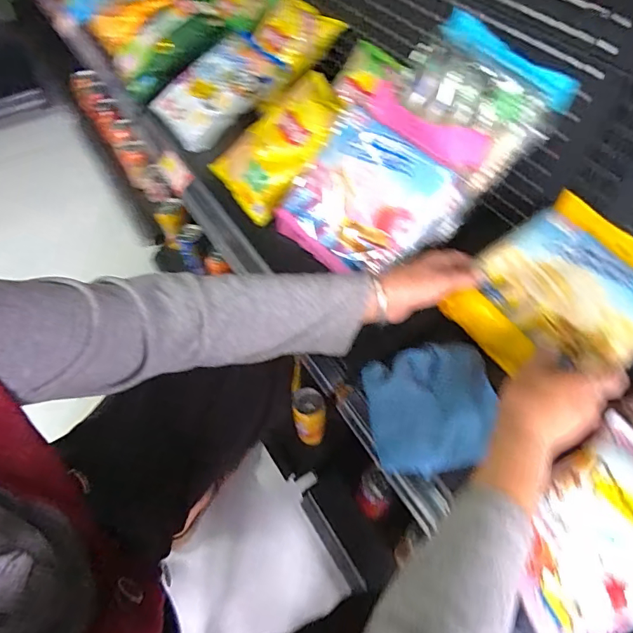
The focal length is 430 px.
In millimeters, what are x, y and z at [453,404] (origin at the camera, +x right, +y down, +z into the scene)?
(153, 99, 485)

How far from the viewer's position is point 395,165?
20.54 inches

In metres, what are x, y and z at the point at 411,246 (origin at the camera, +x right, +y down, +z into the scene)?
(0.113, -0.084, 0.519)

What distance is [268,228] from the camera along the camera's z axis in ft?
2.154

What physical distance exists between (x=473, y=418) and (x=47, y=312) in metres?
0.426

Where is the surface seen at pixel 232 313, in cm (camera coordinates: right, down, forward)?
(-8.3, -0.2, 42.6)

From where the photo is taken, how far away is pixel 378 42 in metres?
0.696

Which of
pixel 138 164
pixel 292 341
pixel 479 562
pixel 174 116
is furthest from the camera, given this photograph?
pixel 138 164

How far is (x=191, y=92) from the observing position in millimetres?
747

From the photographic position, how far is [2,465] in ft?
0.956

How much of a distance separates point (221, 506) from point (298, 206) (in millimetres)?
586

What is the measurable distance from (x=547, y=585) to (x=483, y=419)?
0.533 feet

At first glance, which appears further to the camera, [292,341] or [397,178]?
[397,178]

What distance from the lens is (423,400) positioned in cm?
48.4

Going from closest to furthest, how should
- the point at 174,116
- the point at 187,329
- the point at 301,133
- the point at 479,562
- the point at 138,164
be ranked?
the point at 479,562 → the point at 187,329 → the point at 301,133 → the point at 174,116 → the point at 138,164

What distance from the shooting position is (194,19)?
2.668 ft

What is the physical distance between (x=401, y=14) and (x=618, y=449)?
629 millimetres

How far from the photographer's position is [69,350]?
343 mm

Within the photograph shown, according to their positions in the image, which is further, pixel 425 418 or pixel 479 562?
pixel 425 418

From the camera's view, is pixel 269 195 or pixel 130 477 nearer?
pixel 130 477

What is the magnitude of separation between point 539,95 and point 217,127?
0.489 meters

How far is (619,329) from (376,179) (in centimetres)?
31.8

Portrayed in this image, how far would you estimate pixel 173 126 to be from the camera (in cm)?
75.3
